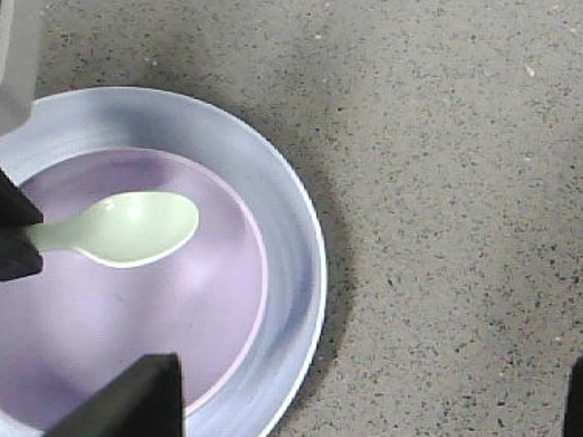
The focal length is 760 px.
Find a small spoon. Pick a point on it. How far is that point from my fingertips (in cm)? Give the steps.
Where the fingertips would meet: pixel (379, 411), depth ≈ 12.0 cm
Small spoon: pixel (129, 230), depth ≈ 32.5 cm
Ahead = object depth - fingertip depth = 32.5 - 12.0 = 20.5 cm
Right of the fingertips ≈ -10.6 cm
Down from the fingertips ≈ -2.6 cm
Straight-line distance = √(ahead² + right² + down²) = √(20.5² + (-10.6)² + (-2.6)²) = 23.2 cm
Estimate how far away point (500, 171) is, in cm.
41.5
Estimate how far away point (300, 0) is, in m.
0.47
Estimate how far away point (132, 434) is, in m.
0.09
